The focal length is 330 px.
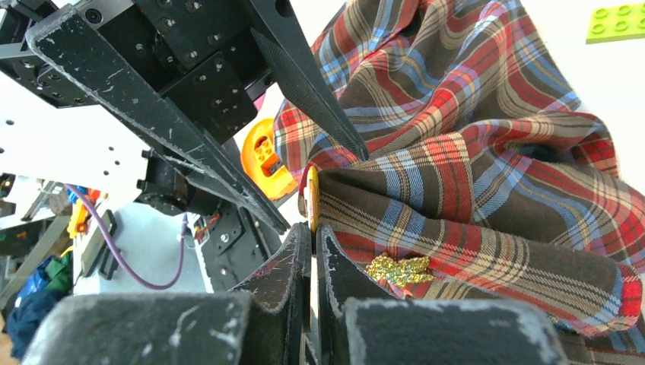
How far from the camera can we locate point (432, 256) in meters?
0.168

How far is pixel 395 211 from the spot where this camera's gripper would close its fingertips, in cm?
4.6

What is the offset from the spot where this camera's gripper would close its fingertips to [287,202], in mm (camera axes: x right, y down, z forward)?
(-48, 6, 341)

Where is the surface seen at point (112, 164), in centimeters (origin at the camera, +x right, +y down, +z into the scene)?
(-27.6, -2.6, 42.8)

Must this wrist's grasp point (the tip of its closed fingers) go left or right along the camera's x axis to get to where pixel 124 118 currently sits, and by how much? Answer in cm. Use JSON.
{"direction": "left", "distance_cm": 7.9}

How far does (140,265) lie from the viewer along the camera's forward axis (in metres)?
0.679

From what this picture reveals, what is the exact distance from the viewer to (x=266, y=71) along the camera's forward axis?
0.665ft

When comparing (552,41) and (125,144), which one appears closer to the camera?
(552,41)

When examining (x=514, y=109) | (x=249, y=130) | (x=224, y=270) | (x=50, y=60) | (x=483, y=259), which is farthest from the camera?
(x=249, y=130)

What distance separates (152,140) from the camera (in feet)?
0.547

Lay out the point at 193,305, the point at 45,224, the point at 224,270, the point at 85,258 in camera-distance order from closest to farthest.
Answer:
the point at 193,305, the point at 224,270, the point at 85,258, the point at 45,224

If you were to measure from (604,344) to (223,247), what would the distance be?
475 mm

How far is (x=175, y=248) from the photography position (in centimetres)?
62.5

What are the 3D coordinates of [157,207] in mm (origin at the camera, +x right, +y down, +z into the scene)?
(-246, 33, 485)

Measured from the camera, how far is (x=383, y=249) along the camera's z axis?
17.2 cm

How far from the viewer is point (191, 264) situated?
1.909ft

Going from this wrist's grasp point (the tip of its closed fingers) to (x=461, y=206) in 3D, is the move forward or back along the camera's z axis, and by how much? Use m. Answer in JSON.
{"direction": "forward", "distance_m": 0.033}

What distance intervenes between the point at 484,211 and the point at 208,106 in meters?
0.169

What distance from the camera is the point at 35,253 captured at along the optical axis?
2.706m

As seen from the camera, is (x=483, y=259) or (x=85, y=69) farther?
(x=483, y=259)

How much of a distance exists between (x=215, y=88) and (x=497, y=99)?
23.4 centimetres

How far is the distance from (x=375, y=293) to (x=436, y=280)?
4.70 inches

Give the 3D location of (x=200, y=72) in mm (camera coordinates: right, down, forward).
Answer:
(-63, -58, 169)

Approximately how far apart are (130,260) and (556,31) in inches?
32.46

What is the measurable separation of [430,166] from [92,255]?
0.896 metres

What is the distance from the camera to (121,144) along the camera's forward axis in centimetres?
43.9
